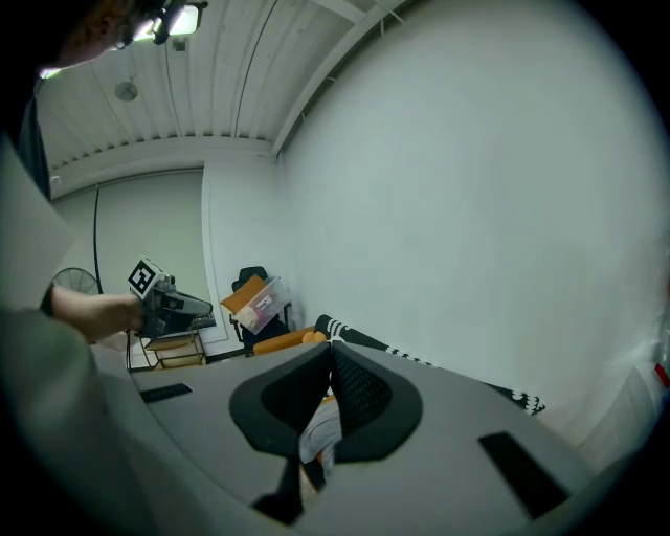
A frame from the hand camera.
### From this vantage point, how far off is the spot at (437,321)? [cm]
Approximately 62.3 cm

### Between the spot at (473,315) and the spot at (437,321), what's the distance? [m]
Approximately 0.170 m

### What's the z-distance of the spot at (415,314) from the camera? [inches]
Approximately 28.4 in

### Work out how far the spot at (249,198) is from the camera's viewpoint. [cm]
Approximately 197.2 cm

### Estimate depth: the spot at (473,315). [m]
Approximately 0.486 m

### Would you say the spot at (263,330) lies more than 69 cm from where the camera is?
Yes

